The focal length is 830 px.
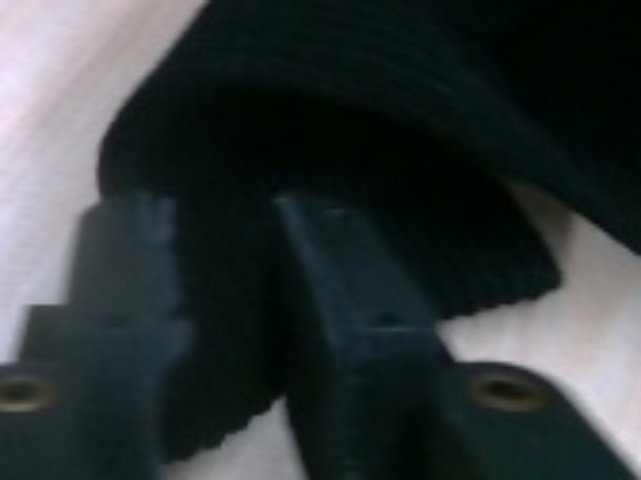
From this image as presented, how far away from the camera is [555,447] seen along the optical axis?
0.220ft

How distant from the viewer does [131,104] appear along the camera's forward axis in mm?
96

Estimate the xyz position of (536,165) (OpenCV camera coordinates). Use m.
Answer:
(0.024, -0.009, 0.104)

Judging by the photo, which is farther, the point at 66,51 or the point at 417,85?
the point at 66,51

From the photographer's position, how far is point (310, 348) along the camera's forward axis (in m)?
0.080

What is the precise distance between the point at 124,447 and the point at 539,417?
0.033 metres

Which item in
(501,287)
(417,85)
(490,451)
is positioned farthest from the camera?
(501,287)

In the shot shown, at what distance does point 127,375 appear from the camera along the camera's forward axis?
69 millimetres

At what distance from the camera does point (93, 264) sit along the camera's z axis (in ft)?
0.259

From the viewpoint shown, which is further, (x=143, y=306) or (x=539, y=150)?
(x=539, y=150)

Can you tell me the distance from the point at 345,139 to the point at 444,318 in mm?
27

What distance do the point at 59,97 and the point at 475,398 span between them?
77 mm

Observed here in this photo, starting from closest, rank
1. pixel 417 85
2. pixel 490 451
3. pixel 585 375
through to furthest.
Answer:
pixel 490 451 → pixel 417 85 → pixel 585 375

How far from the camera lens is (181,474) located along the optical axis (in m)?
0.101

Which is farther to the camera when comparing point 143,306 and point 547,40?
point 547,40

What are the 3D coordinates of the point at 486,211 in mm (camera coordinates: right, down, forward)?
(22, -4, 122)

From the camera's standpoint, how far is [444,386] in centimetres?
7.3

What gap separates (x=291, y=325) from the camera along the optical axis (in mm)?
87

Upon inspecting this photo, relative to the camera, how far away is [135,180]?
98 millimetres

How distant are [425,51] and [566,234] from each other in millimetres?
61

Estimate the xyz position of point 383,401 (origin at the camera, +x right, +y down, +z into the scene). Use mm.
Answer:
(5, 14, 73)

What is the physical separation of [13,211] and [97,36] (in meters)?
0.034

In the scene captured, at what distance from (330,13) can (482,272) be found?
0.042 metres
